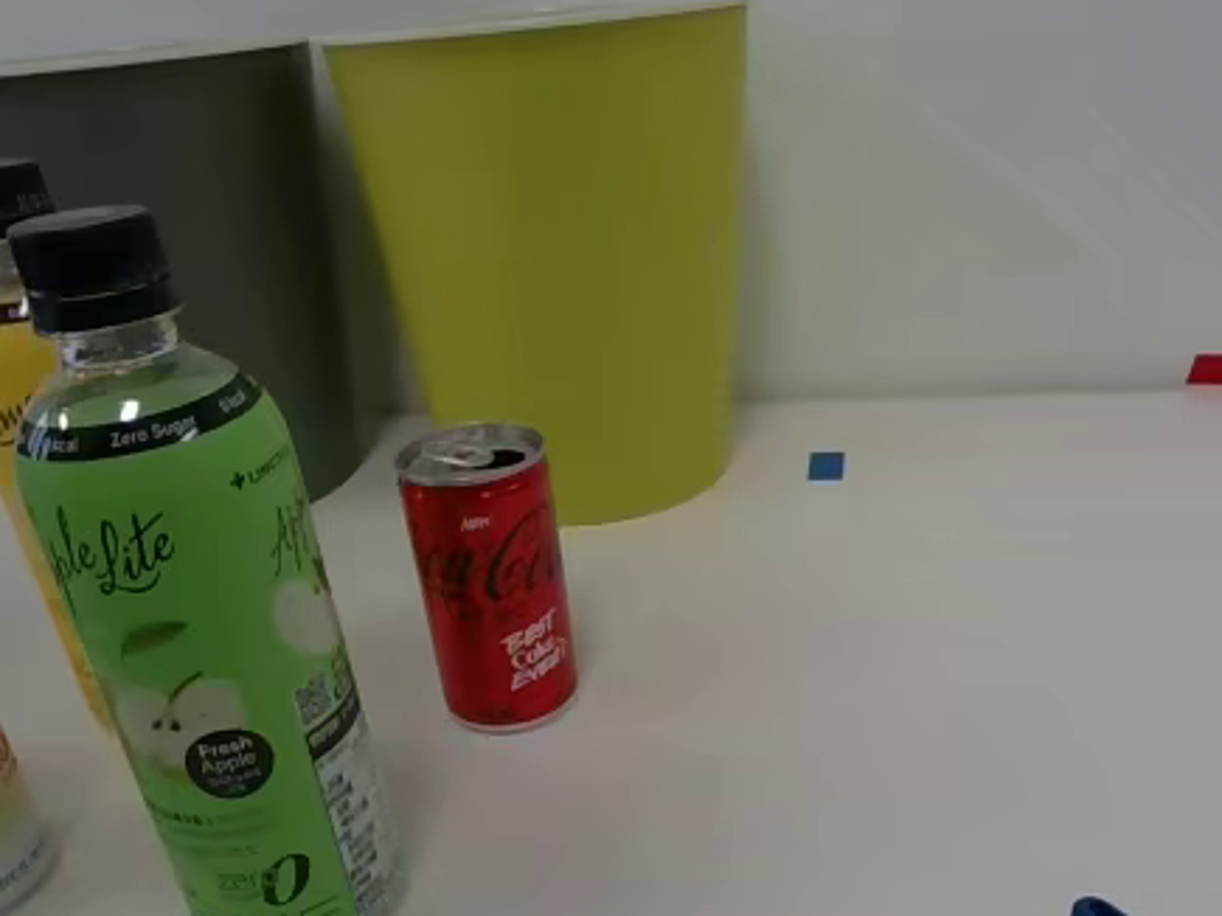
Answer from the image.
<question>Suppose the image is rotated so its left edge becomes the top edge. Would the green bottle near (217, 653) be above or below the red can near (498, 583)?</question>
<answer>above</answer>
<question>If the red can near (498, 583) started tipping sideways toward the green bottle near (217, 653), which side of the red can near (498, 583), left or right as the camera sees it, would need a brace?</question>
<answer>left</answer>
